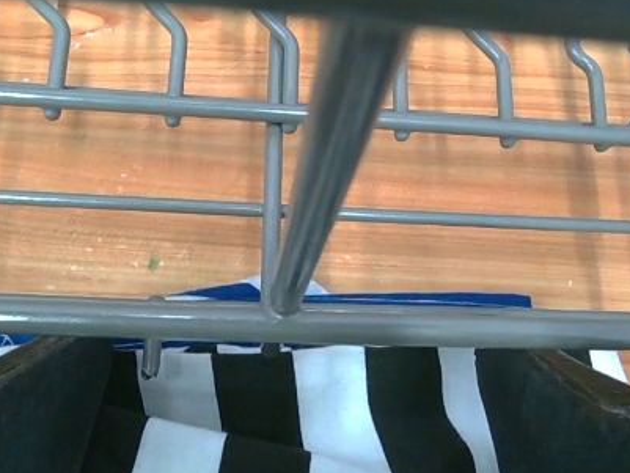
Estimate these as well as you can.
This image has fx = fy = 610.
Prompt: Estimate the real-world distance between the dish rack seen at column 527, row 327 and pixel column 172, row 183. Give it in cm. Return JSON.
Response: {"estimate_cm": 12.3}

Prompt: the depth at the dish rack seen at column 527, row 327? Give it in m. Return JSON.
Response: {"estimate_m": 0.098}

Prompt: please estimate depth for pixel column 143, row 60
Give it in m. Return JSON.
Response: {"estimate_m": 0.201}

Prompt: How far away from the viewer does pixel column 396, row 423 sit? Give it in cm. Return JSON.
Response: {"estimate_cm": 14.8}

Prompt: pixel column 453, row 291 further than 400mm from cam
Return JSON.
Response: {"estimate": false}

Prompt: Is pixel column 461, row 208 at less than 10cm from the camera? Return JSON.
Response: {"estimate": false}

